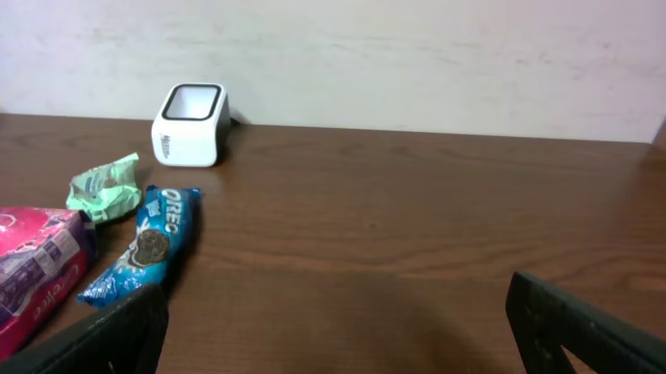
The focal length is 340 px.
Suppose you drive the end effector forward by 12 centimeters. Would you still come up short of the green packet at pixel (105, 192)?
yes

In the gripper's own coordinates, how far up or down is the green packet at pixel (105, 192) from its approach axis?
down 8.3 centimeters

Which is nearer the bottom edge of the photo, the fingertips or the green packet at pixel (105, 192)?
the fingertips

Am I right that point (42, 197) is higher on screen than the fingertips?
yes

